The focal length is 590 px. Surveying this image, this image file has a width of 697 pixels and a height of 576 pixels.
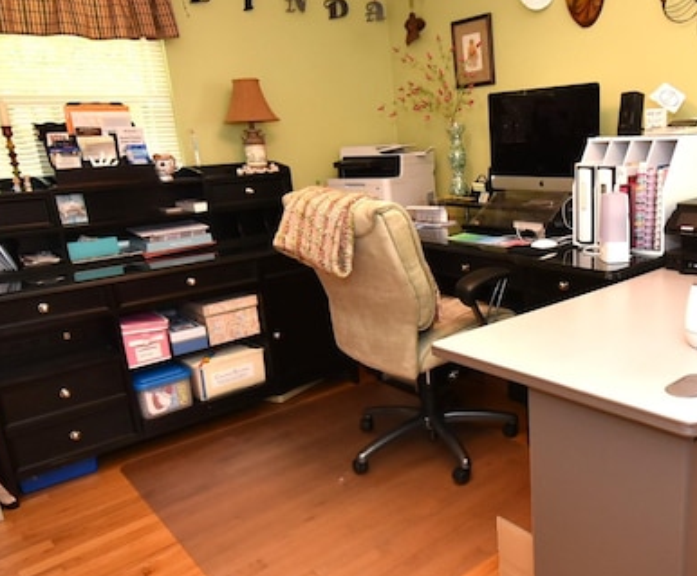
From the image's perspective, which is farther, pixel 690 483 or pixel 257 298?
pixel 257 298

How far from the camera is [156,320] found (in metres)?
2.63

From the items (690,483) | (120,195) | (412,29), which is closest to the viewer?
(690,483)

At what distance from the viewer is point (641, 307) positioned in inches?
62.0

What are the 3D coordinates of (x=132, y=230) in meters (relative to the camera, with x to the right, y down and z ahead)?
(-1.02, -0.27, 2.82)

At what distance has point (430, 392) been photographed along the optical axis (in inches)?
94.0

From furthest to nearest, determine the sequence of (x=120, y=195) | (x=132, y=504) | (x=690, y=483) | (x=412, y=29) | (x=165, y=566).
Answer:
(x=412, y=29) → (x=120, y=195) → (x=132, y=504) → (x=165, y=566) → (x=690, y=483)

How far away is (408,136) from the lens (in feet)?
12.3

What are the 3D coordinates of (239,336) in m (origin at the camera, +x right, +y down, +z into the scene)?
(-0.52, 0.24, 2.84)

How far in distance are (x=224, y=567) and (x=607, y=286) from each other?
60.8 inches

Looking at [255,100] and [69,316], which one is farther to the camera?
[255,100]

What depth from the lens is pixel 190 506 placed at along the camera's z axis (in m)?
2.22

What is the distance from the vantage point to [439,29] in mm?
3354

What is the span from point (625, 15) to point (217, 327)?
2.26 m

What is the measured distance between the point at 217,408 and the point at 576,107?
208cm

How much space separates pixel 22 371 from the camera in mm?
2367

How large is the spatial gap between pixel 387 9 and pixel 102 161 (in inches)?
80.3

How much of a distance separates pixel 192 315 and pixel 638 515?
7.16 feet

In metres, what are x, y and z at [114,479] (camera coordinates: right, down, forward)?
(-0.98, 0.80, 2.47)

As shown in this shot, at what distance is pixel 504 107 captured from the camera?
276 centimetres

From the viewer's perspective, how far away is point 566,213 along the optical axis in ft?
8.28

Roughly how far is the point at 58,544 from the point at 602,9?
3.04 metres
